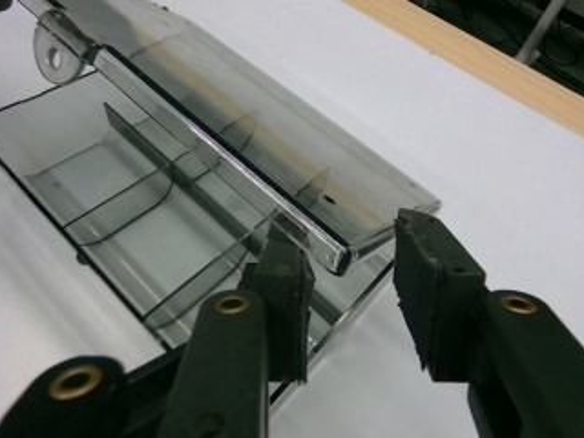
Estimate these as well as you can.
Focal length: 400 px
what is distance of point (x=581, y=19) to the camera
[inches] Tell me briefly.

In camera coordinates, point (x=581, y=19) has a depth of 61.0 in.

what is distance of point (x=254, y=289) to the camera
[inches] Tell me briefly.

In camera coordinates, point (x=254, y=289) has a depth of 3.1 in.

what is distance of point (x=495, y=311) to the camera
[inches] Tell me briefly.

In camera coordinates, point (x=495, y=311) has a depth of 2.6 in.

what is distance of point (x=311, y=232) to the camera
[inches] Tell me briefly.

In camera coordinates, point (x=311, y=232) has a depth of 5.3 in.

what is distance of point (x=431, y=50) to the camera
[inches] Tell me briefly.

In camera coordinates, point (x=431, y=50) has a depth of 14.7 in.

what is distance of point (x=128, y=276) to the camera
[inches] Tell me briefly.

In camera coordinates, point (x=128, y=276) has a depth of 7.8 in.

